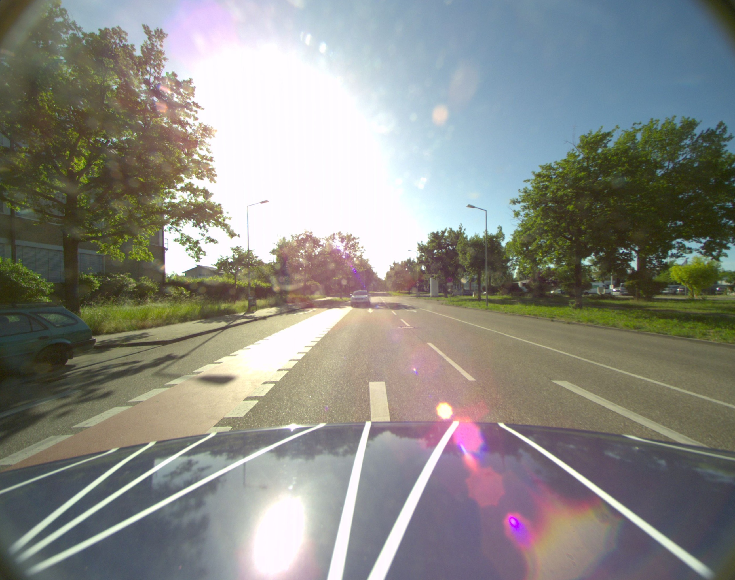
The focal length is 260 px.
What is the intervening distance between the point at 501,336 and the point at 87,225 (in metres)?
16.5

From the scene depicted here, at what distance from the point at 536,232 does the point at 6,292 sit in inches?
933

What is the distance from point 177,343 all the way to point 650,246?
74.7ft

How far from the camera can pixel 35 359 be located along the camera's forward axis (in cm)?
520

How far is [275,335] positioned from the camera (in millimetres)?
10253

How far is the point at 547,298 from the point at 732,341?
24823mm

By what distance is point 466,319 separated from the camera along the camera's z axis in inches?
563

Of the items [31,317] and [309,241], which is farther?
[309,241]

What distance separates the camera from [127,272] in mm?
21513

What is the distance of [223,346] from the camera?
8384 millimetres

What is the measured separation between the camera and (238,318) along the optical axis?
15789 mm

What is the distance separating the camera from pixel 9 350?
484 centimetres

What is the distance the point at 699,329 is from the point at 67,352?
18.7m

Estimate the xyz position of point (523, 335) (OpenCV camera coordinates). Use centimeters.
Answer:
(571, 156, 955)

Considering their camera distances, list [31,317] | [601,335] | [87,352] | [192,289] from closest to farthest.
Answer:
[31,317] < [87,352] < [601,335] < [192,289]

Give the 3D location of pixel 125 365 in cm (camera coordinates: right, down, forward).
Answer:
(-624, 185, 661)

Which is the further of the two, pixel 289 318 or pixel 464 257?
pixel 464 257

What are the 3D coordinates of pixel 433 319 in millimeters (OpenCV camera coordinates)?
(3560, 1493, 14224)

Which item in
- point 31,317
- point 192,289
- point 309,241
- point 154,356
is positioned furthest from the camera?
point 309,241

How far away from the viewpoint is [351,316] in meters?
16.5

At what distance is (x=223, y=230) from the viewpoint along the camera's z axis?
15.2m

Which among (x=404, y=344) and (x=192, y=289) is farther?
(x=192, y=289)

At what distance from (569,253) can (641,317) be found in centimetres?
410
